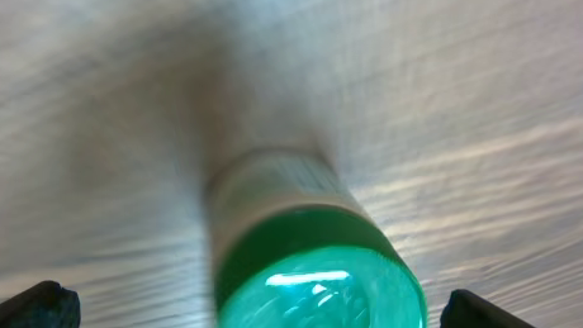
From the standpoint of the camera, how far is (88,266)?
7.28 inches

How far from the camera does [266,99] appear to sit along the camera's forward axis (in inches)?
6.89

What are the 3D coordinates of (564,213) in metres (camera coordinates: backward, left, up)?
(-0.228, -0.143, -0.026)

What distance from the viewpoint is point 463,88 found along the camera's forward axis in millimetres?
191

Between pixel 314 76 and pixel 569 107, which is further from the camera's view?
pixel 569 107

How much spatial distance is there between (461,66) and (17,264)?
220mm

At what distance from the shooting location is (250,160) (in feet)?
0.60

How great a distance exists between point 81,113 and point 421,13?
14.7 centimetres

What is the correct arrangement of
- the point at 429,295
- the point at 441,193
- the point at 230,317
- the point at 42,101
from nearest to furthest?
1. the point at 230,317
2. the point at 42,101
3. the point at 441,193
4. the point at 429,295

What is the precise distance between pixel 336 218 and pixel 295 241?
0.60 inches

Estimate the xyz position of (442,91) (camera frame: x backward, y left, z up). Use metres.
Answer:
(-0.190, -0.067, 0.032)

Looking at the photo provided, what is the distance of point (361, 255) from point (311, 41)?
3.81 inches

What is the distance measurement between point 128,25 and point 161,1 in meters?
0.02

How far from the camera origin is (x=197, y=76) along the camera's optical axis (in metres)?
0.17

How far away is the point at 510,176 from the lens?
213 mm

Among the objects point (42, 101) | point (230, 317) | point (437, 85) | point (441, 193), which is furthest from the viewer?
point (441, 193)

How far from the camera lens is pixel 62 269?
0.600ft

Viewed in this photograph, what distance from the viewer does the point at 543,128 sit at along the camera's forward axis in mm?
207

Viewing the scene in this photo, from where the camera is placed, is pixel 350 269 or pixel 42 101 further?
pixel 42 101

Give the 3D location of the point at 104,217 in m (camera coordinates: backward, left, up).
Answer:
(-0.178, 0.084, -0.024)

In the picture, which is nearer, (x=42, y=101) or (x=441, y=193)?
(x=42, y=101)

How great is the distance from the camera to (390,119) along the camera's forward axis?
190mm

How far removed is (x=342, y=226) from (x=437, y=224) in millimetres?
115
